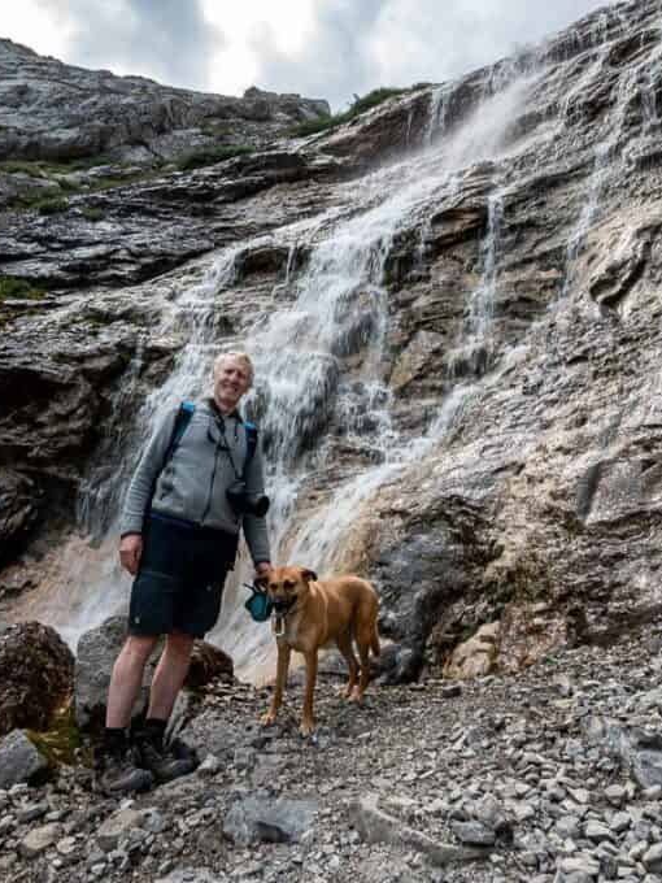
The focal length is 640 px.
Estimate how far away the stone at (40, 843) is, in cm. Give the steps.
Endpoints: (19, 853), (61, 827)
Actual size: about 31.5 cm
Apparent size = sqrt((61 - 19)^2 + (853 - 827)^2) = 49 px
Distance from the camera = focal length * actual size / apparent size = 640 * 31.5 / 49 = 411.4 cm
